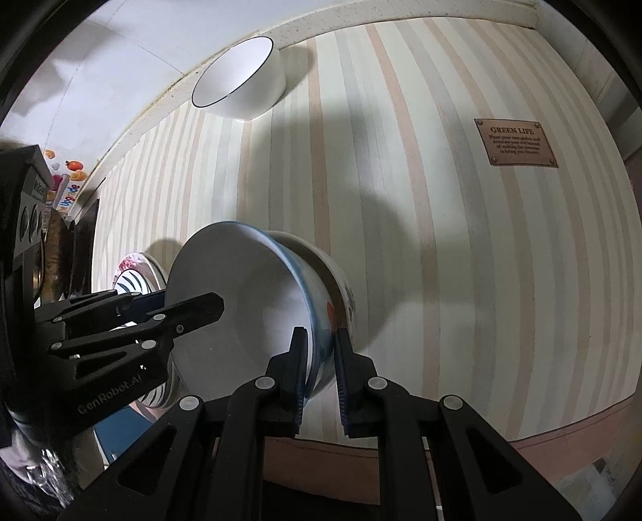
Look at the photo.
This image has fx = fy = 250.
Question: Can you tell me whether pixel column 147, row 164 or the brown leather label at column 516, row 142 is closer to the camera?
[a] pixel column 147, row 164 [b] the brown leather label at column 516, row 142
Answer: b

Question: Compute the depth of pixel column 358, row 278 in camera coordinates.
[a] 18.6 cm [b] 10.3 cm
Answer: a

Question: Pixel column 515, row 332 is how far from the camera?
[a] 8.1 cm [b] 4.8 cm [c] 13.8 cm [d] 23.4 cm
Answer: c

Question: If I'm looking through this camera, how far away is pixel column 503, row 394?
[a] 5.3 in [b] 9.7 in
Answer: a

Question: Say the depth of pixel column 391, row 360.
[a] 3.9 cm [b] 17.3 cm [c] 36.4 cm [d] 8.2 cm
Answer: b

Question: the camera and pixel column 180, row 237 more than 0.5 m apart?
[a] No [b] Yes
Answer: a

